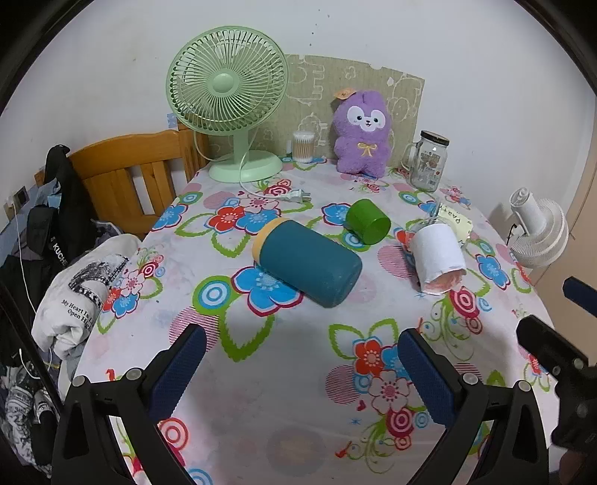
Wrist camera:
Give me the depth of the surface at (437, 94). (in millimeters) 417 mm
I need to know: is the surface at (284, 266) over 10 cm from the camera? yep
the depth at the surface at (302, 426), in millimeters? 153 mm
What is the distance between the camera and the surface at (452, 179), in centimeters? 58.7 cm
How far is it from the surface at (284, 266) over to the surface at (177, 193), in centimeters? 59.0 cm
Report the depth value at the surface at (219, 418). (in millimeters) 151 mm
